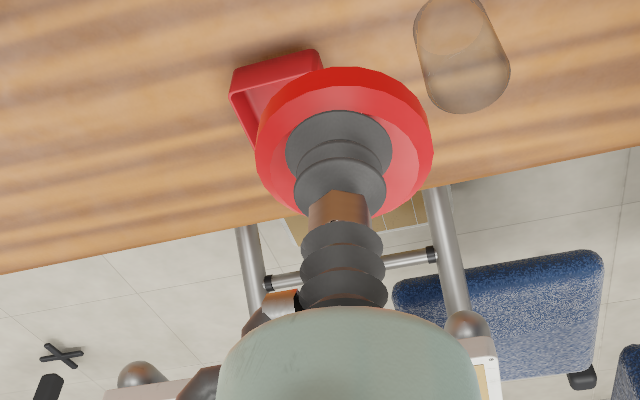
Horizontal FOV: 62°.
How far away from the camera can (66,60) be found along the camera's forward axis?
0.532 meters

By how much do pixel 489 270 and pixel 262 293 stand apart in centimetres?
51.6

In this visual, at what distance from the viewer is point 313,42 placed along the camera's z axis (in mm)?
517

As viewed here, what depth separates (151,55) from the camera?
52.8cm

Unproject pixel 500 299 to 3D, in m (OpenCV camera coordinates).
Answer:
(0.412, 0.227, 1.222)

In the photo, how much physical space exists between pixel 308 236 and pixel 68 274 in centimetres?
219.0

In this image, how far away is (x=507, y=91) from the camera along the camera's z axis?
55.6 centimetres

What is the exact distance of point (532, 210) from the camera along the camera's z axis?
1.794m

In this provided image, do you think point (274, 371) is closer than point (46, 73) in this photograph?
Yes

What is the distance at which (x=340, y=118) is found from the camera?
0.115 meters

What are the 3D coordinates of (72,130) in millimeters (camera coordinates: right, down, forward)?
(-274, -77, 594)

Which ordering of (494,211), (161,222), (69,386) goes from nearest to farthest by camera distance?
(161,222) → (494,211) → (69,386)

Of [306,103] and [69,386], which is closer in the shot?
[306,103]

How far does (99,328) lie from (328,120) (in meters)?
2.473

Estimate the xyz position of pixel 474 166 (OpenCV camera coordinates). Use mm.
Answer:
(182, -39, 630)

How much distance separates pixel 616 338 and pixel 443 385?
2.709 metres

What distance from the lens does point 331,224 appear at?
0.099 meters

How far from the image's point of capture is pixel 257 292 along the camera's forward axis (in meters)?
1.160

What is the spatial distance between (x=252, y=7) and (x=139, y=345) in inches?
87.99

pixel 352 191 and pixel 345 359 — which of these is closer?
pixel 345 359

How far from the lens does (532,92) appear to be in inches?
21.93

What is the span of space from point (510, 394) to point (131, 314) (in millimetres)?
1920

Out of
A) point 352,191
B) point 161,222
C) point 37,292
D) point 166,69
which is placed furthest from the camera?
point 37,292
